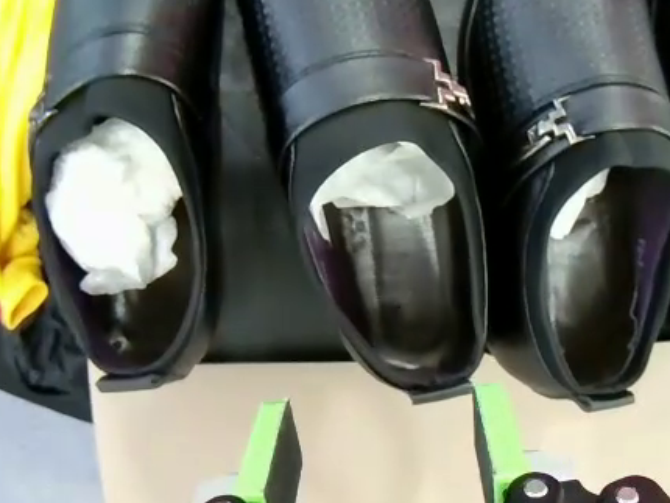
1. Find the depth of the surface at column 387, row 425. Tell me briefly.
14.5 inches from the camera.
2. Tell me which of the stand @ column 254, row 260 and the surface at column 114, row 228 sits nearer to the lens. Tell me briefly.
Pretty sure it's the surface at column 114, row 228.
3. Find the distance between the surface at column 215, row 84 and the camera. Tell me briefly.
Maybe 9.4 inches.
4. If you stretched a string from the surface at column 5, row 408 straight to the stand @ column 254, row 260, how long would it be? Tell me briefly.
My estimate is 49.8 inches.
5. How far away from the viewer does the surface at column 5, row 408 sit? Tell me briefly.
It's 47.7 inches away.
6. If you stretched a string from the surface at column 387, row 425 straight to the surface at column 108, row 400, how long would it be? Tell me briefly.
Just about 7.6 inches.
7. Farther one, the surface at column 324, row 411 or the surface at column 52, row 117? Tell me briefly.
The surface at column 324, row 411 is the more distant one.
8. How far is the surface at column 108, row 400 from where the picture was taken? Tell me briefly.
About 14.2 inches from the camera.
